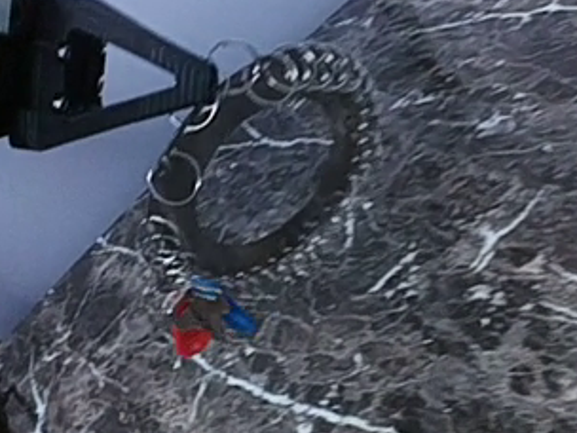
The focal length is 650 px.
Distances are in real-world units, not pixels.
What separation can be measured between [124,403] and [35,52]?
32.0 centimetres

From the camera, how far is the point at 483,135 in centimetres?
46.3

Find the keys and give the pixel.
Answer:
(204, 314)

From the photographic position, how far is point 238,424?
0.402 meters

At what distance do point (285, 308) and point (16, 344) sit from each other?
0.386 meters

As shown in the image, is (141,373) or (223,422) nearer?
(223,422)

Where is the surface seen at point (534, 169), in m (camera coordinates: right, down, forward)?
(0.161, -0.030, 0.406)

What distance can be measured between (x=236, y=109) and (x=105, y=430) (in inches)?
12.33

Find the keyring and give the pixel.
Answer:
(272, 166)

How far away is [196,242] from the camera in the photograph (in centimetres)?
31.4

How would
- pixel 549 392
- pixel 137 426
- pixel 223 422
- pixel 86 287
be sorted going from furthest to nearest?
pixel 86 287 > pixel 137 426 > pixel 223 422 > pixel 549 392

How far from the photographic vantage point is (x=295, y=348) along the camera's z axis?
42.2 cm

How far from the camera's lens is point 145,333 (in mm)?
539

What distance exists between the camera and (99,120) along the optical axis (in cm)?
26.4

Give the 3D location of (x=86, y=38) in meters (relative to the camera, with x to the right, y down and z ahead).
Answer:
(-0.089, -0.076, 0.266)

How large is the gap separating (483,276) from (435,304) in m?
0.033

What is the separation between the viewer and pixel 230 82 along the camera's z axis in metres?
0.271

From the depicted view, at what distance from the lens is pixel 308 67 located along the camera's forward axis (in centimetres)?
27.1

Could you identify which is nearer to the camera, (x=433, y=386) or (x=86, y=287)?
(x=433, y=386)
